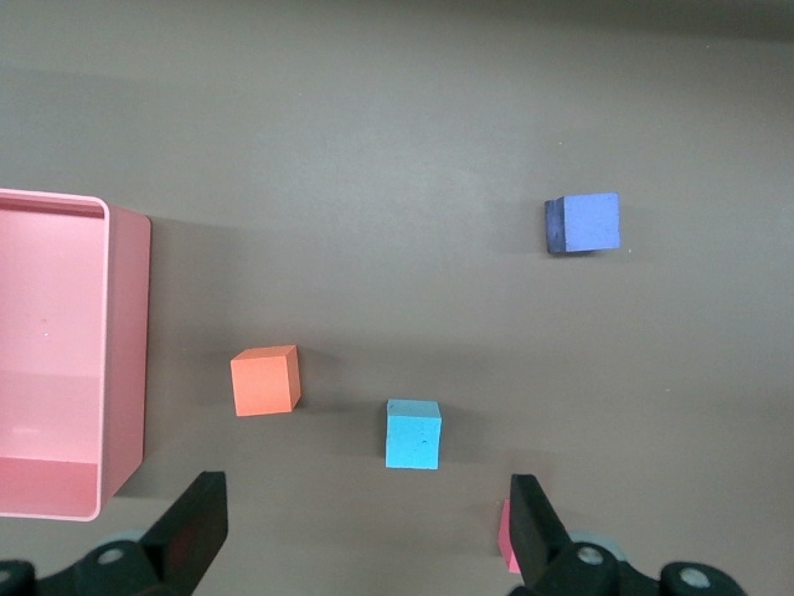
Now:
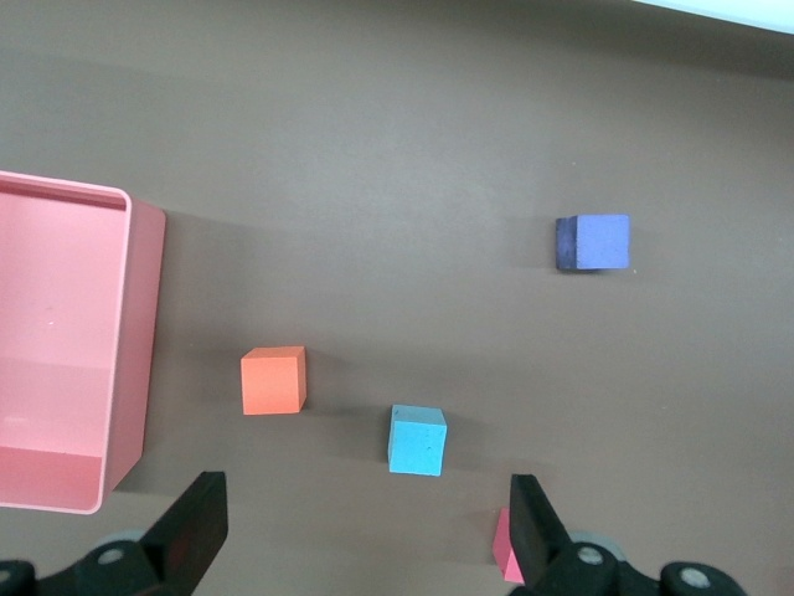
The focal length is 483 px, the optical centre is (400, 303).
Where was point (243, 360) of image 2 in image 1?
[233, 362]
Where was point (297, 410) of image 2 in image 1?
[289, 409]
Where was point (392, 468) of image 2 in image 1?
[389, 463]
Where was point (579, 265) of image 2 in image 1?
[569, 247]
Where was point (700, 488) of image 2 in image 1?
[710, 471]
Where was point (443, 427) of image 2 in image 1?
[438, 420]
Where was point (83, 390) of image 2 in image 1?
[81, 399]
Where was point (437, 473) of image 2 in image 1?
[434, 467]
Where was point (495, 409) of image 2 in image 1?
[493, 399]
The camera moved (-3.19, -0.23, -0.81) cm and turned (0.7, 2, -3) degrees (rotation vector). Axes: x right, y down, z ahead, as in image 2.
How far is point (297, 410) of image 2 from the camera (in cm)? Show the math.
Same point in image 1: (289, 409)
Lens distortion: small
Corrected for the turn = (289, 409) rotated by (-0.7, -2, 3) degrees = (265, 410)
Parallax in x = 265 - 297 = -32 px
Pixels from centre = 265 - 400 = -135 px
Depth = (focal length · move right - pixels from centre · move ahead) / parallax = (483 · (-3.19) - (-135) · (-0.81)) / (-32) = (-1540.77 - 109.35) / (-32) = -1650.12 / (-32) = 51.6 cm
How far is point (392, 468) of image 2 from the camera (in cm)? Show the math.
Same point in image 1: (389, 463)
Lens distortion: small
Corrected for the turn = (389, 463) rotated by (-0.7, -2, 3) degrees = (363, 469)
Parallax in x = 363 - 392 = -29 px
Pixels from centre = 363 - 400 = -37 px
Depth = (focal length · move right - pixels from centre · move ahead) / parallax = (483 · (-3.19) - (-37) · (-0.81)) / (-29) = (-1540.77 - 29.97) / (-29) = -1570.74 / (-29) = 54.2 cm
